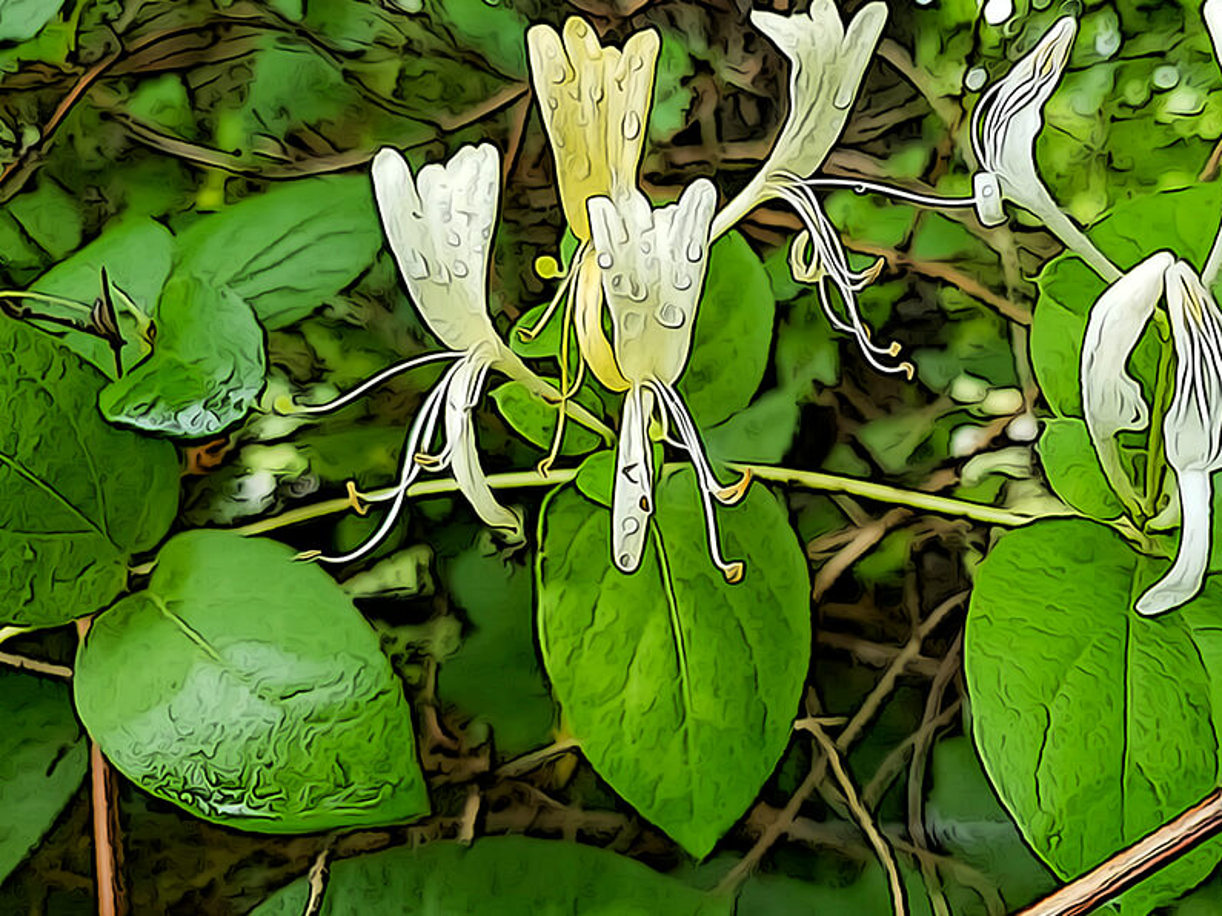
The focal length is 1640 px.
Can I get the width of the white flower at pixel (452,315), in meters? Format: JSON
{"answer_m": 0.023}
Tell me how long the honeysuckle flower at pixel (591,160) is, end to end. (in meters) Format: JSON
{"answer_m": 0.050}
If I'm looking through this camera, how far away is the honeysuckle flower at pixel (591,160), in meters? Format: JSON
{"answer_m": 0.191}
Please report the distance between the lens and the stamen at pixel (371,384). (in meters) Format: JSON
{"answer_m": 0.202}
